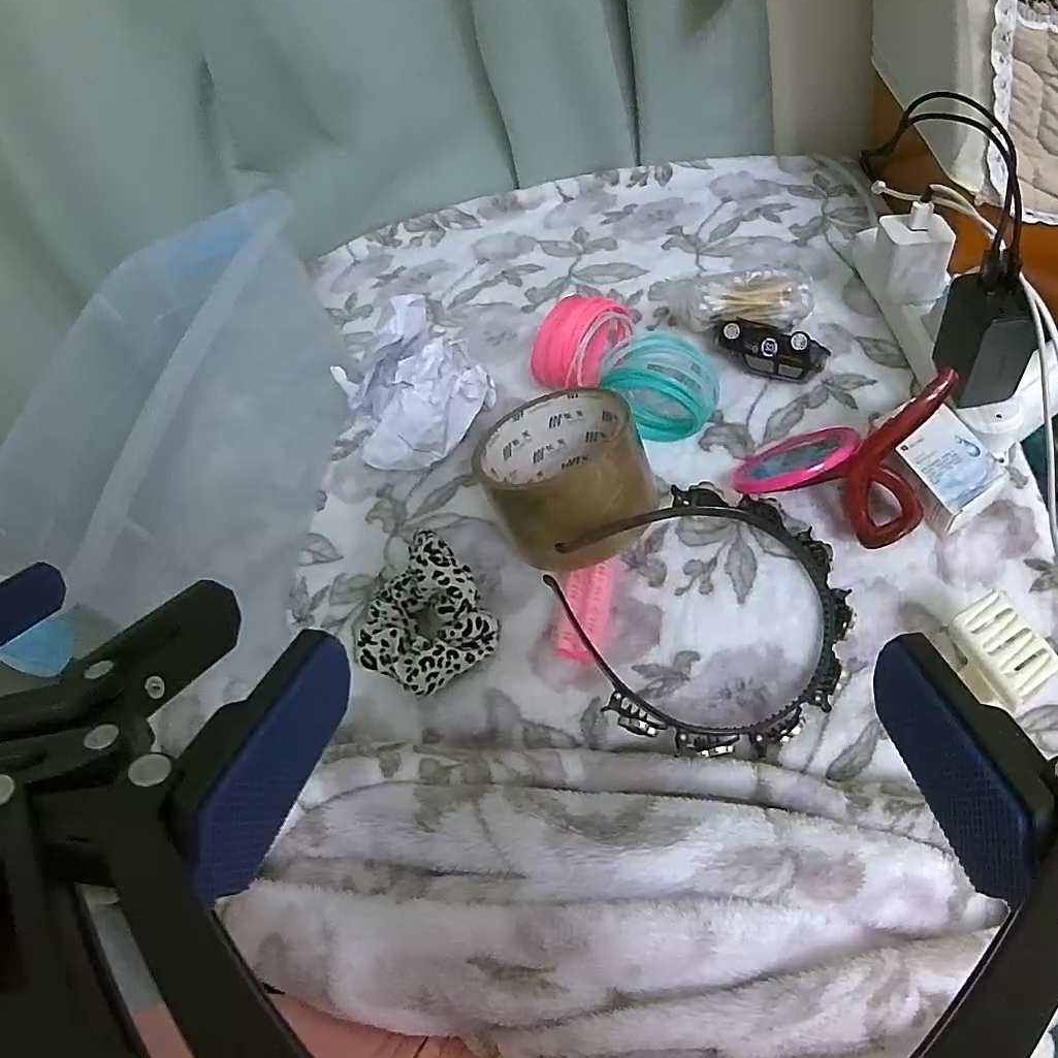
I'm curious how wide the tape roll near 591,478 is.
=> Close to 7.5 centimetres.
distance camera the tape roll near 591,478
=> Depth: 28.5 centimetres.
